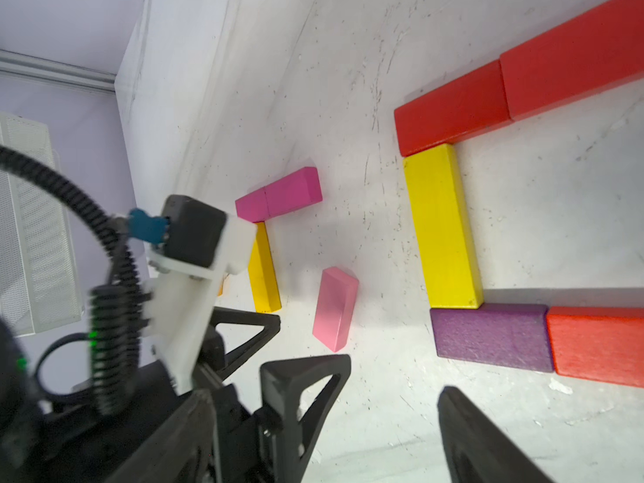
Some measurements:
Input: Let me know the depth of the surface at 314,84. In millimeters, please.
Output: Approximately 252 mm.
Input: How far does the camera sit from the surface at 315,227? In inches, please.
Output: Approximately 10.7 in.
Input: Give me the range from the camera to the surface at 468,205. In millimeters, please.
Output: Approximately 178 mm.
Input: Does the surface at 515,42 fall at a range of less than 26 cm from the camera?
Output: Yes.
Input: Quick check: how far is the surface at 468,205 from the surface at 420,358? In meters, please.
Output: Approximately 0.107 m.
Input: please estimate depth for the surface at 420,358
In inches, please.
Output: Approximately 8.4 in.
